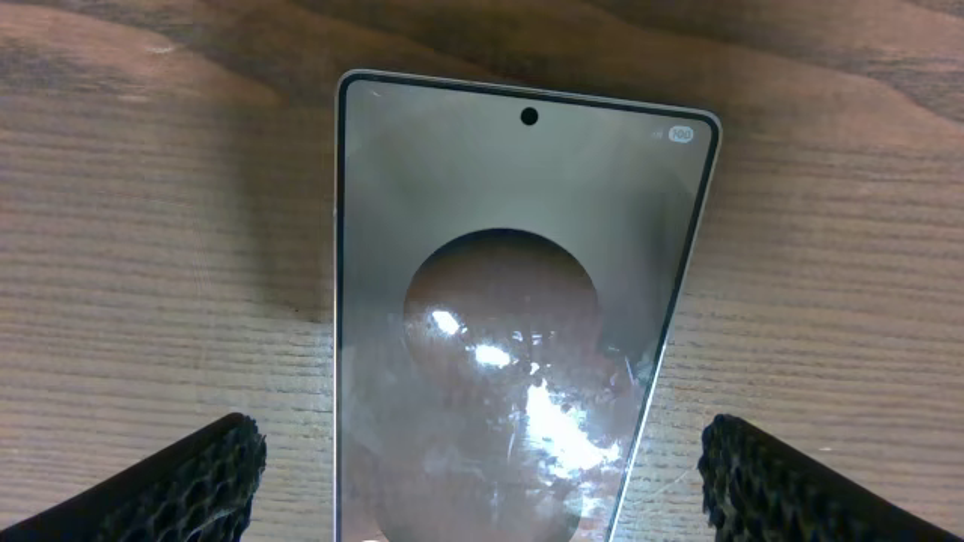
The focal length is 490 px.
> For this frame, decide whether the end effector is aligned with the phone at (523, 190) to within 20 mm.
no
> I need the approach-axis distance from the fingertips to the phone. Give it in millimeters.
27 mm
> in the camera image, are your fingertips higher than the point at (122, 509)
yes
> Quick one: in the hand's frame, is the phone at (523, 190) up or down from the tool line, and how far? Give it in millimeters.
up by 43 mm
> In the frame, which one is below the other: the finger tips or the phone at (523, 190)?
the finger tips
